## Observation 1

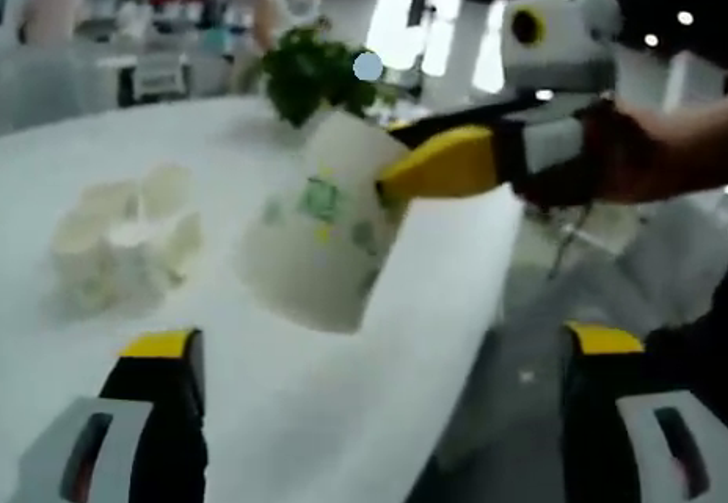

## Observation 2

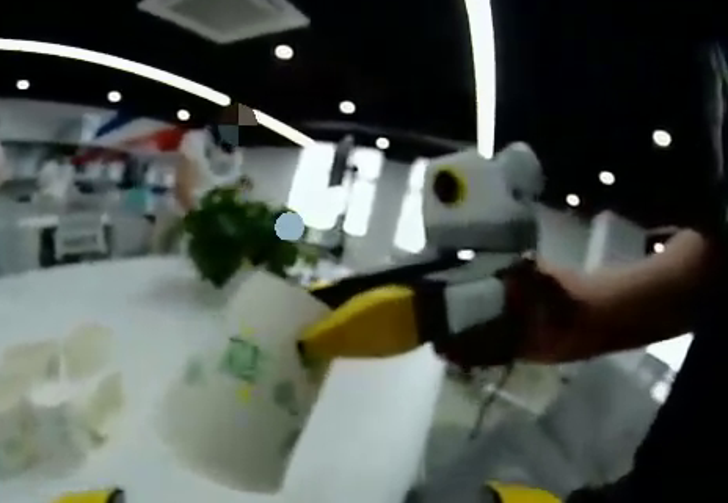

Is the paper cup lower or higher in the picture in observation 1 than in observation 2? higher
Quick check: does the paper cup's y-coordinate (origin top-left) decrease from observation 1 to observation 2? no
